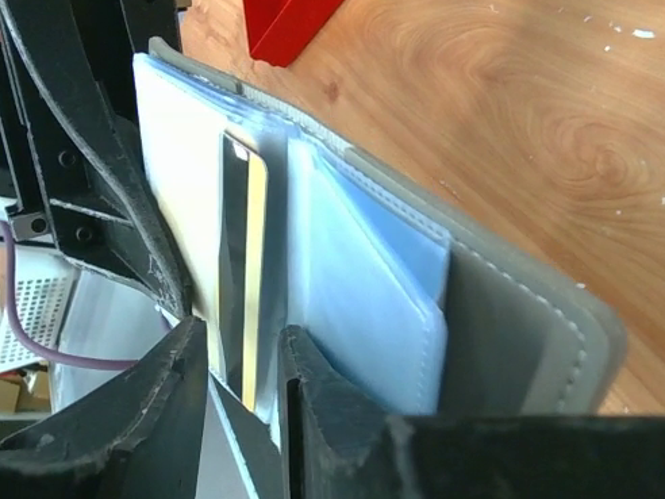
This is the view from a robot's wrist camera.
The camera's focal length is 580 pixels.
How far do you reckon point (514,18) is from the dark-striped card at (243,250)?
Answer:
209 millimeters
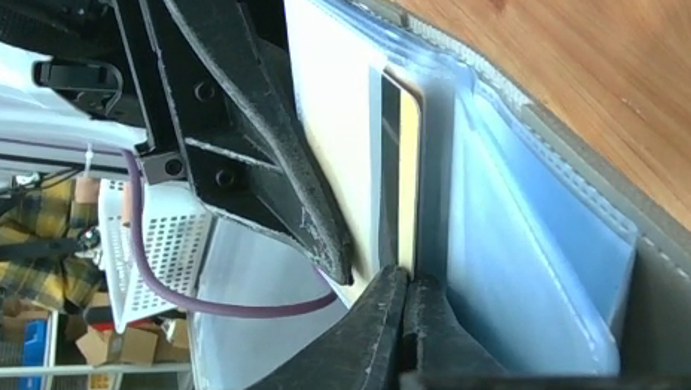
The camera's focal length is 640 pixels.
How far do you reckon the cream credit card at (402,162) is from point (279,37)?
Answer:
92 millimeters
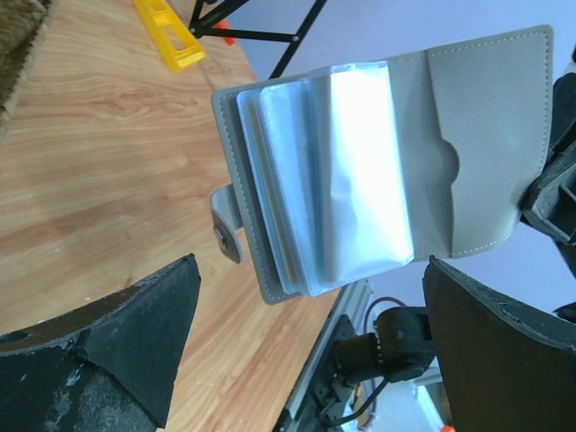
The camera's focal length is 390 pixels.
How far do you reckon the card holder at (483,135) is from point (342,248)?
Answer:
84 millimeters
